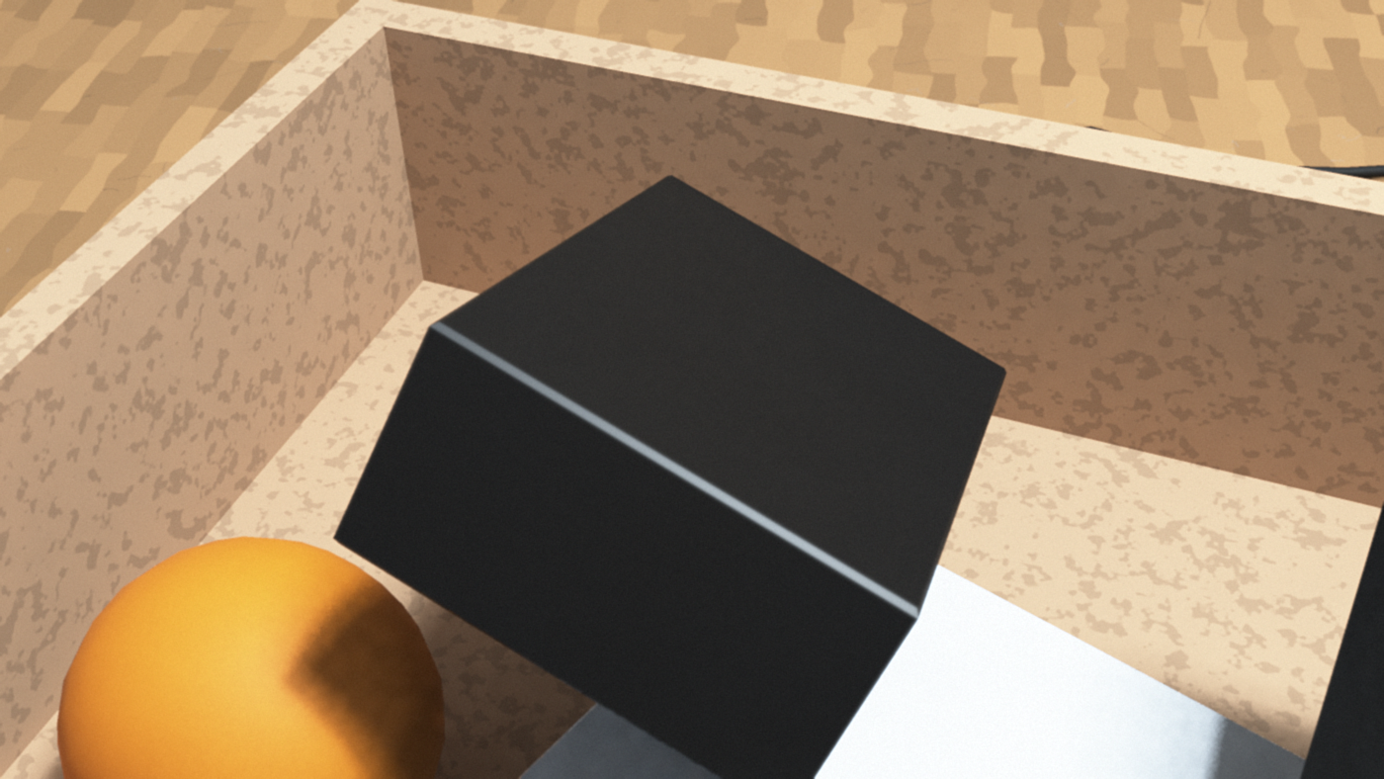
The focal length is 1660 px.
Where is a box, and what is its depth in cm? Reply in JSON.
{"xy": [682, 477], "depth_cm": 20.7}
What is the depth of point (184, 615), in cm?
25.5
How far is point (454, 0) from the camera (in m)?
0.54
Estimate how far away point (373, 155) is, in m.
0.38
